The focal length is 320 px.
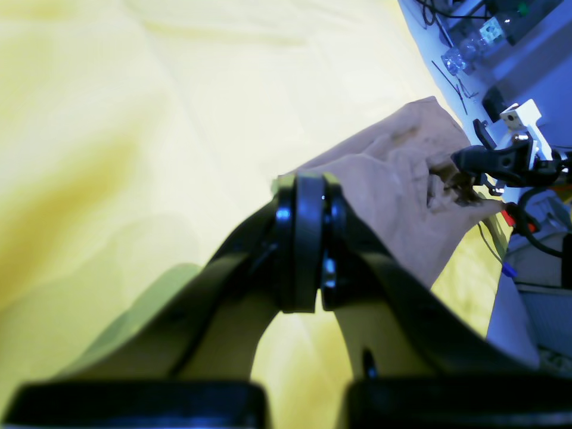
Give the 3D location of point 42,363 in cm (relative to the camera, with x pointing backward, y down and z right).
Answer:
(-12.1, 5.4, -8.8)

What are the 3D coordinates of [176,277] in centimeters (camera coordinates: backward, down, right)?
(-16.1, 3.1, -5.3)

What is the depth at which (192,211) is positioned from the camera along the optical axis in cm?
18.1

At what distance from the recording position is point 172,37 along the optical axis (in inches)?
8.67

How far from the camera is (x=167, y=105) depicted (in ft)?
0.65

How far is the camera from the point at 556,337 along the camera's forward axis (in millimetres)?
1307

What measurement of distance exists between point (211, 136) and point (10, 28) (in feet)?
0.34

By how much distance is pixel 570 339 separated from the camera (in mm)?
1269

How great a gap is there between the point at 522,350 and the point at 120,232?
1.64 m

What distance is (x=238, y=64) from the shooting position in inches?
10.05

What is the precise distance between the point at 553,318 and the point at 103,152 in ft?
5.84

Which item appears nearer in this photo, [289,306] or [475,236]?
[289,306]

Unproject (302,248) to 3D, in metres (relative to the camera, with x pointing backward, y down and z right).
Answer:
(-0.096, 0.010, 0.005)

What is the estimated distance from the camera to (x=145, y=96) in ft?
0.62

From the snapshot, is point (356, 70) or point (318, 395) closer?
point (318, 395)

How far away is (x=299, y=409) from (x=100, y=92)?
0.20m

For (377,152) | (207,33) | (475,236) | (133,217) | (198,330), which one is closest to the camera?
(198,330)

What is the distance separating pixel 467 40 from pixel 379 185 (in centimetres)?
86.5

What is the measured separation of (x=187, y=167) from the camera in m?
0.19

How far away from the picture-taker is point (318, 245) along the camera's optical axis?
9.7 centimetres

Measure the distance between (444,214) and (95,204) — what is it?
383 millimetres

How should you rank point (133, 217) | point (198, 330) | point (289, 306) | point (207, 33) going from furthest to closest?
point (207, 33) > point (133, 217) > point (289, 306) > point (198, 330)

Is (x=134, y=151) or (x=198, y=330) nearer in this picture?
(x=198, y=330)
